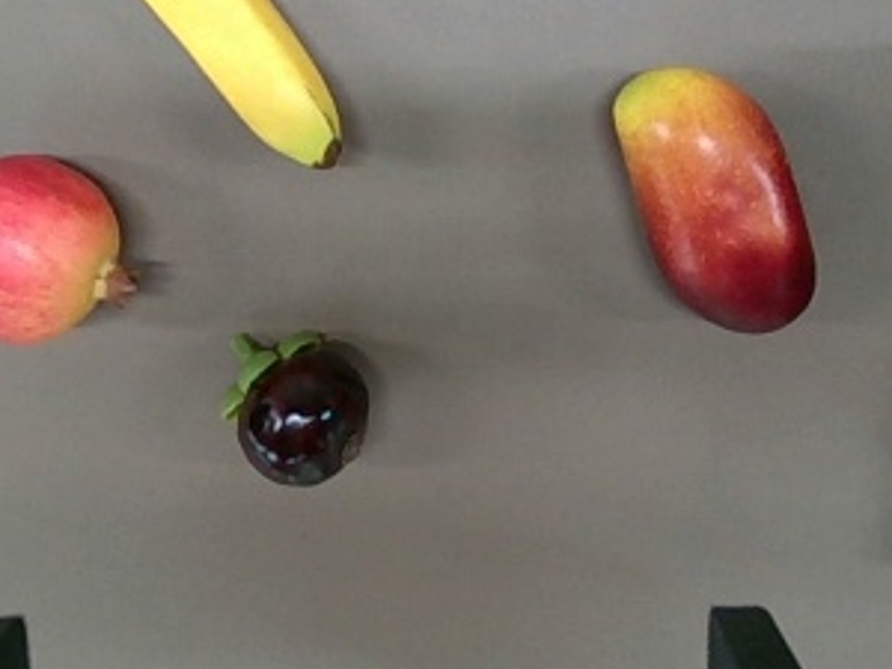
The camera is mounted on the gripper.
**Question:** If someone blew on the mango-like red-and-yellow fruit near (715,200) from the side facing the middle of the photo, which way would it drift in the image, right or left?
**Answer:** Right

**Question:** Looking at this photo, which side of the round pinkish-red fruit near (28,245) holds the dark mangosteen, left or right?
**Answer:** Right

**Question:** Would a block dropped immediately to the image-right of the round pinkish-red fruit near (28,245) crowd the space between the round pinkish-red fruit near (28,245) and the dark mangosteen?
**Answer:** Yes

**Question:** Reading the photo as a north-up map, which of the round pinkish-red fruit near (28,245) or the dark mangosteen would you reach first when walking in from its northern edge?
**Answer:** The round pinkish-red fruit

